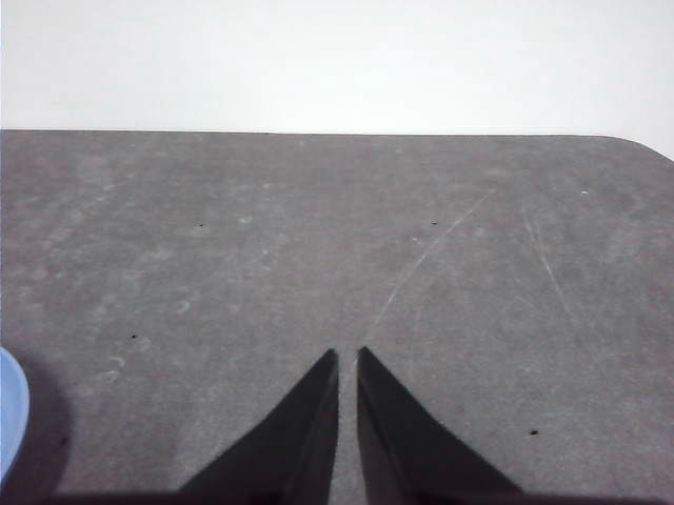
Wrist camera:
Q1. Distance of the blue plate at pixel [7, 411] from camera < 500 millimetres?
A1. yes

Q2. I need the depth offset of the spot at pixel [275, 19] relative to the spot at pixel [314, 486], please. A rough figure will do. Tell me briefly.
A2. The spot at pixel [275, 19] sits 525 millimetres further back.

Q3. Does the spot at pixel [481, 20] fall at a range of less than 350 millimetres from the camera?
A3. no

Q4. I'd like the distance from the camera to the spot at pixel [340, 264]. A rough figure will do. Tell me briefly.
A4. Estimated at 400 millimetres.

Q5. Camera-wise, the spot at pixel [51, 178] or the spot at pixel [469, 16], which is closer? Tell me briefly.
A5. Should be the spot at pixel [51, 178].

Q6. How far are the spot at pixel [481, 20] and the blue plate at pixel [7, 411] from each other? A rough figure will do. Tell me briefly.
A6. Roughly 653 millimetres in a straight line.

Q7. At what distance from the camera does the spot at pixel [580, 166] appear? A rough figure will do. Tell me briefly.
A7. Somewhere near 632 millimetres.

